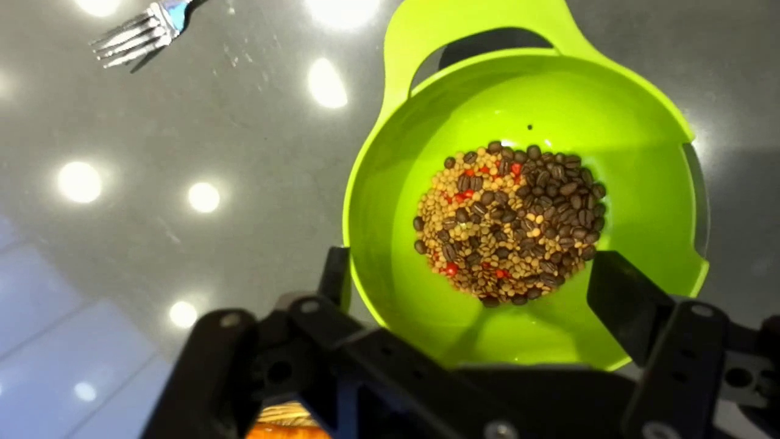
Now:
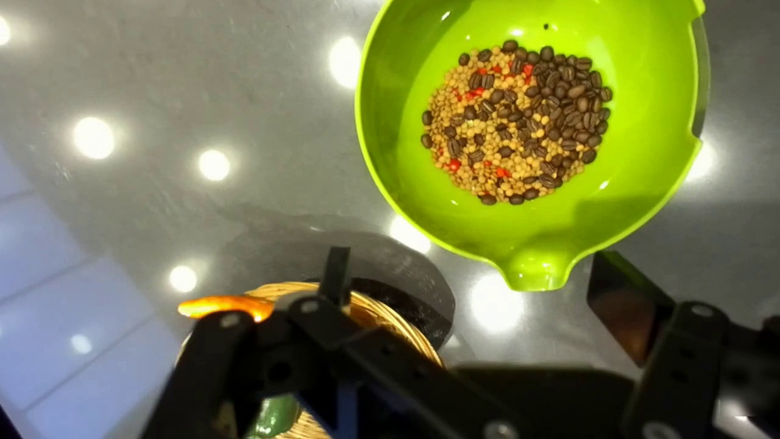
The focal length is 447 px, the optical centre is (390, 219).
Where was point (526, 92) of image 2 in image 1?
[517, 192]
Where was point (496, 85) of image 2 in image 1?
[485, 187]
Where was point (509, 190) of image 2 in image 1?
[511, 291]
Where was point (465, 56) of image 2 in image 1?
[451, 159]
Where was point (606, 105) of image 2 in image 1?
[600, 201]
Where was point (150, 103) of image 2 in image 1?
[130, 221]
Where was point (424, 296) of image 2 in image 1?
hidden
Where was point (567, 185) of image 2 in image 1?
[570, 282]
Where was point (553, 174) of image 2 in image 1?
[554, 272]
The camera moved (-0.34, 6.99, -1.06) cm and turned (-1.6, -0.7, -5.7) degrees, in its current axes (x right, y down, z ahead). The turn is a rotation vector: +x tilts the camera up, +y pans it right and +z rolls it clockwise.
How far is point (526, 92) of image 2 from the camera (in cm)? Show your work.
Match in image 1: (517, 192)
Lens distortion: small
With the camera's turn undone = (517, 192) rotated by (1.6, 0.7, 5.7) degrees = (526, 192)
Shift in y = 192 - 92 = 100 px
Pixels from centre = 192 - 219 = -27 px
Depth = (focal length × move down - pixels from centre × move ahead) / shift = (447 × 6.99 - (-27) × (-1.06)) / 100 = (3124.53 - 28.62) / 100 = 3095.91 / 100 = 31.0 cm
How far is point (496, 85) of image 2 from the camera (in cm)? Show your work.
Match in image 1: (485, 187)
Lens distortion: small
With the camera's turn undone = (485, 187) rotated by (1.6, 0.7, 5.7) degrees = (494, 184)
Shift in y = 184 - 85 = 99 px
Pixels from centre = 184 - 219 = -35 px
Depth = (focal length × move down - pixels from centre × move ahead) / shift = (447 × 6.99 - (-35) × (-1.06)) / 99 = (3124.53 - 37.1) / 99 = 3087.43 / 99 = 31.2 cm
